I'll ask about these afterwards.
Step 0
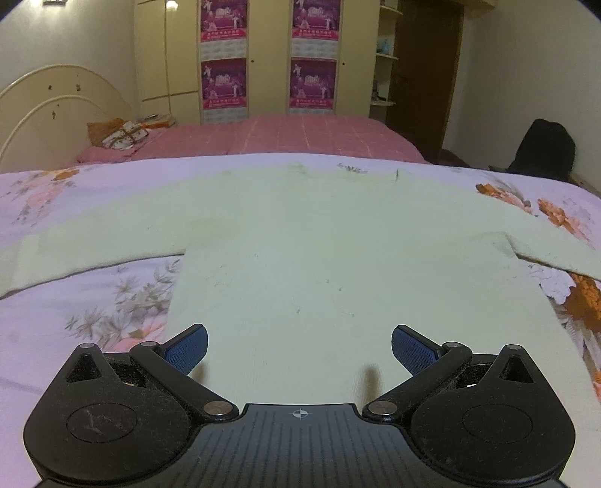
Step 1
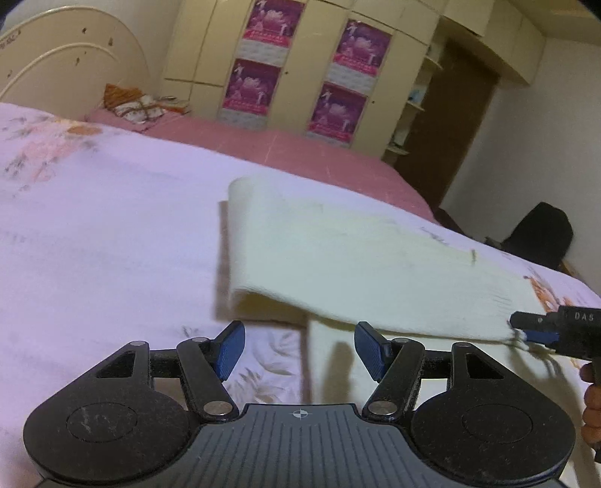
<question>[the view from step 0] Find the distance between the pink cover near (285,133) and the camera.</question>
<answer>That's 142.5 centimeters.</answer>
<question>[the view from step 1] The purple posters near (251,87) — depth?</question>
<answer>Depth: 199.2 centimeters.</answer>
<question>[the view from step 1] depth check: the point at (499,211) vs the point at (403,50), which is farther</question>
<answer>It would be the point at (499,211).</answer>
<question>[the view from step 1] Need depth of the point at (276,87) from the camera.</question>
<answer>I'd say 201.0 centimeters.</answer>
